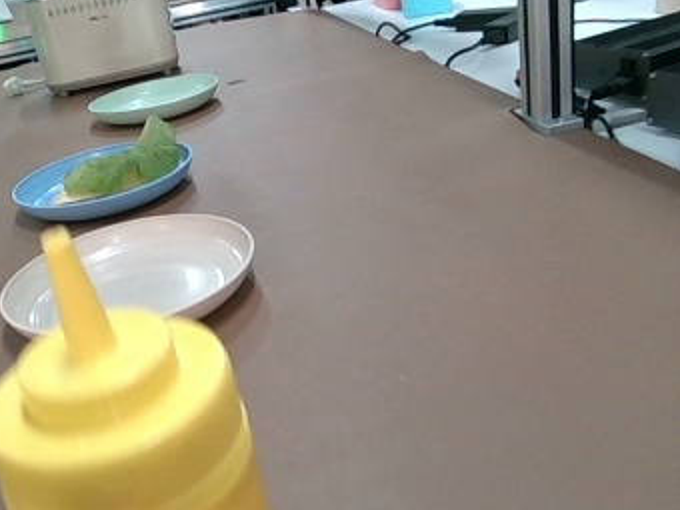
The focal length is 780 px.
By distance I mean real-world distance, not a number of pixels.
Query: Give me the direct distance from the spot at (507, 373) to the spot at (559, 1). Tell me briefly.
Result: Around 47.9 cm.
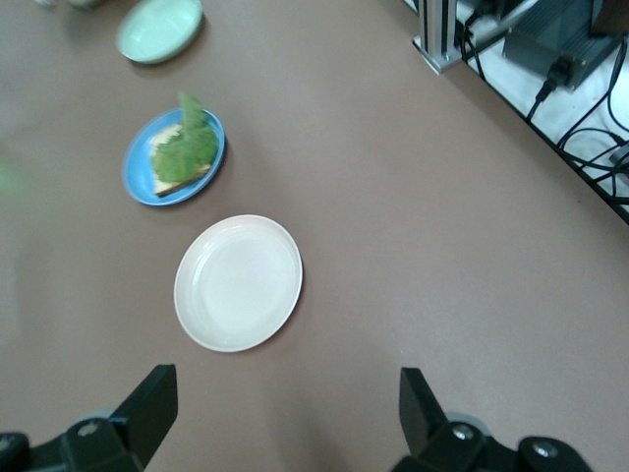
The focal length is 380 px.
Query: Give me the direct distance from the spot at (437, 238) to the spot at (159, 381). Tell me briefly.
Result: Around 42.9 cm.
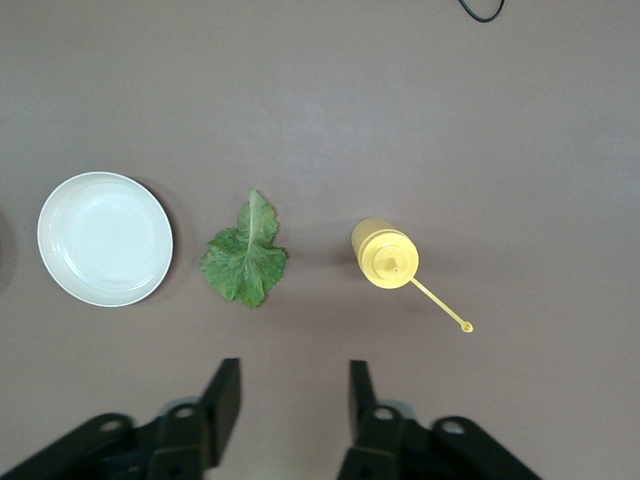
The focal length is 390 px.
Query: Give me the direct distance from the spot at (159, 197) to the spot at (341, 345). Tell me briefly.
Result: Around 35.4 cm.
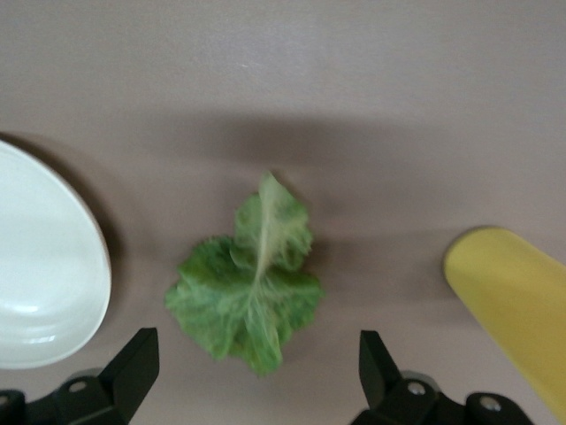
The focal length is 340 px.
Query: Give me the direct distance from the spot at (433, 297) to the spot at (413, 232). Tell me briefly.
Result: Around 6.3 cm.
